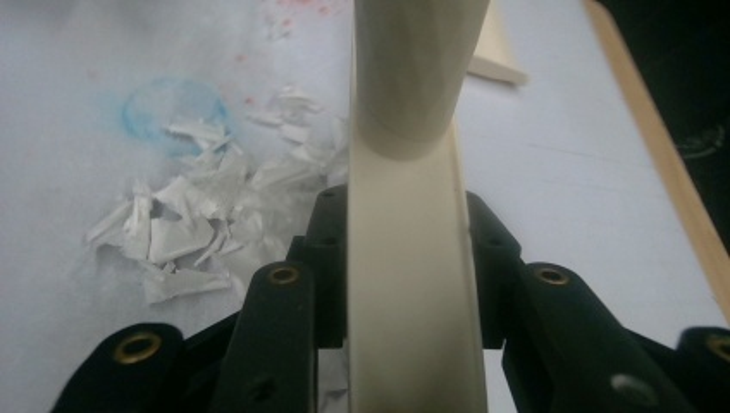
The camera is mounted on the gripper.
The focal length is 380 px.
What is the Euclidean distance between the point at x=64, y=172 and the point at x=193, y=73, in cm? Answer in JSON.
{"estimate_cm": 7.7}
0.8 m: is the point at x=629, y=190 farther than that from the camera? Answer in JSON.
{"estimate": false}
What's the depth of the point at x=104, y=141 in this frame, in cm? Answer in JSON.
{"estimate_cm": 16.1}
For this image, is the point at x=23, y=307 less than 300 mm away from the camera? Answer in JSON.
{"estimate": true}
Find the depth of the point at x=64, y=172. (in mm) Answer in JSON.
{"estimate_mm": 150}
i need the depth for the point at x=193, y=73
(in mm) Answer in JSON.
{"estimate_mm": 192}
